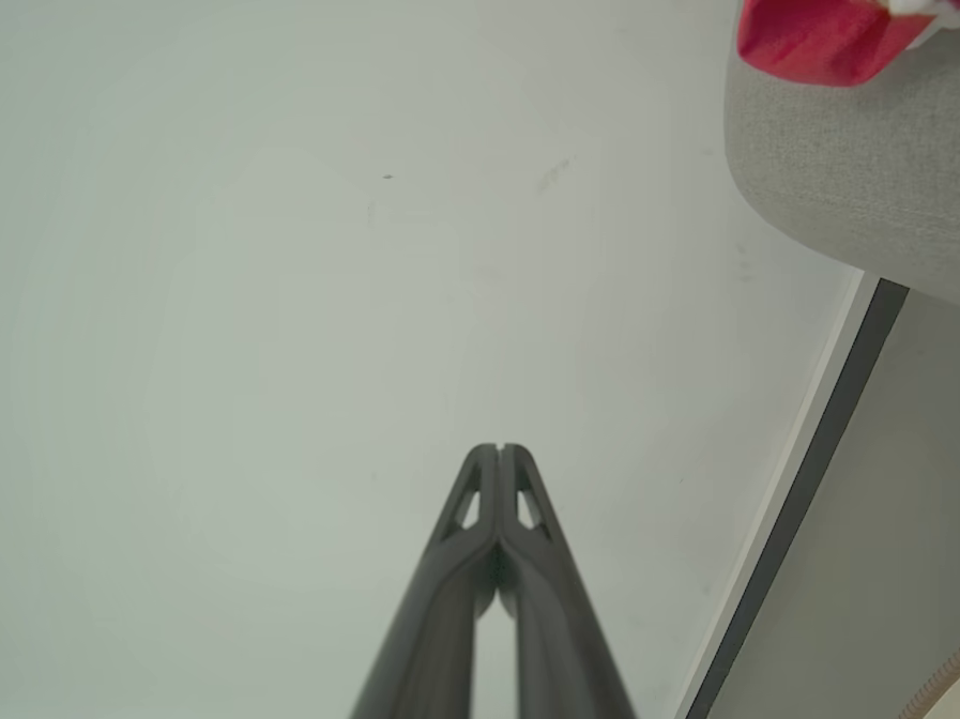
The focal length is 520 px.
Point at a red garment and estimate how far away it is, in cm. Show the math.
Pixel: (819, 41)
Endpoints: (736, 43), (910, 43)
Span in the image = 910 - 736 = 174 px
Real span ≈ 6.0 cm
Distance from the camera = focal length × real span / span in the image = 520 × 6.0 / 174 = 17.9 cm
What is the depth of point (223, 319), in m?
0.568
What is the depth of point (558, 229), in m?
0.549
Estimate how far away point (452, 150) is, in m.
0.509
